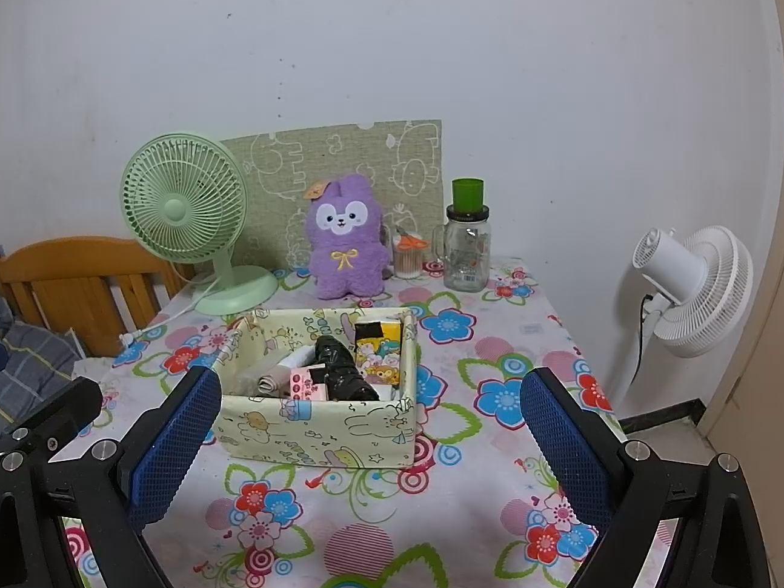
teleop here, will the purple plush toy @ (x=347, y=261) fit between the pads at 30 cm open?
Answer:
Yes.
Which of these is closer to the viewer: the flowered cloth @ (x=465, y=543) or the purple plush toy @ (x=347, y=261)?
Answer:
flowered cloth
